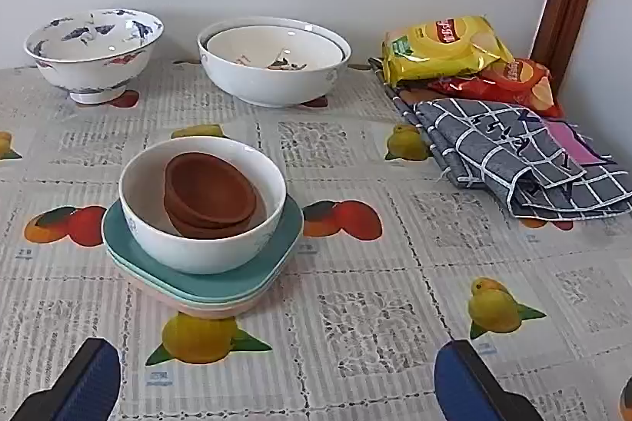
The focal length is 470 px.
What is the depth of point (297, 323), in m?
0.348
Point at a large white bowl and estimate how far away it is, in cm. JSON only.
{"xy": [141, 183], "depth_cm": 34.5}
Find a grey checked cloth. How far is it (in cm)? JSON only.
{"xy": [479, 131], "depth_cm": 47.7}
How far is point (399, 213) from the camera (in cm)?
45.0
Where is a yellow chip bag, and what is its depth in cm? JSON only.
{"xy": [449, 48], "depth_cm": 59.4}
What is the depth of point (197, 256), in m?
0.305
